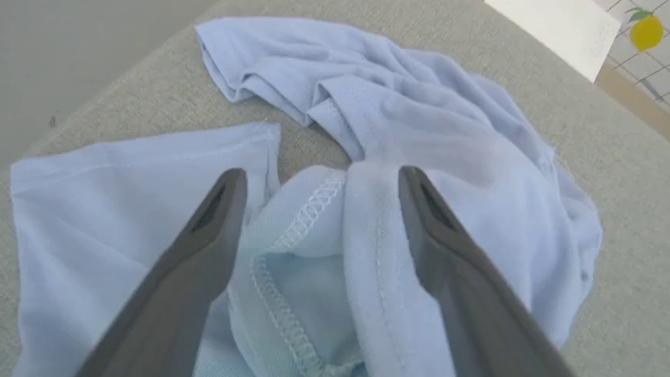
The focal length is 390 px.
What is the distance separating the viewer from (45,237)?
6.94 inches

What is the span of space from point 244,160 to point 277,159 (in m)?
0.019

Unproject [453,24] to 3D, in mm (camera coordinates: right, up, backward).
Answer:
(92, 128, -292)

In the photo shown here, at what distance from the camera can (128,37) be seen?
2.013 ft

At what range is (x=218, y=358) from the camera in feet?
0.482

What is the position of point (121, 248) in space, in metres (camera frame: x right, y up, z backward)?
(-0.105, -0.029, -0.184)

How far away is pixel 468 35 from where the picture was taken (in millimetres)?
291

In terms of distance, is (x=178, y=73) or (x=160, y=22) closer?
(x=178, y=73)

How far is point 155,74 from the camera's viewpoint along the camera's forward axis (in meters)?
0.235

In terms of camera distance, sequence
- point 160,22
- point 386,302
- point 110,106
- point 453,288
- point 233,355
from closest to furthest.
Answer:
point 453,288 < point 386,302 < point 233,355 < point 110,106 < point 160,22

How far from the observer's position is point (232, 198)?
0.310ft

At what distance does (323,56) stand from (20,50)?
0.618 m

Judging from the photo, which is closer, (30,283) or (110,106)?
(30,283)

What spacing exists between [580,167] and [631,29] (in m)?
0.597

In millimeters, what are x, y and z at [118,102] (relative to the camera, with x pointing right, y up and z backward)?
(-135, 54, -224)

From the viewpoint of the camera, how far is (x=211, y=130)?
219 millimetres

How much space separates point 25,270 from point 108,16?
61.5 cm

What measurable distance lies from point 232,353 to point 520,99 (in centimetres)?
25.0

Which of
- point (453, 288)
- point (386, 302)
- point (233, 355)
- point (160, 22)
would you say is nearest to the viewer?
point (453, 288)

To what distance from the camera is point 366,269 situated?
0.117m

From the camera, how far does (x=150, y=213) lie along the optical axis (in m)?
0.192

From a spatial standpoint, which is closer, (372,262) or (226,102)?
(372,262)

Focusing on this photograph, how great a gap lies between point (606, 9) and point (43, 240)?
86.4 centimetres
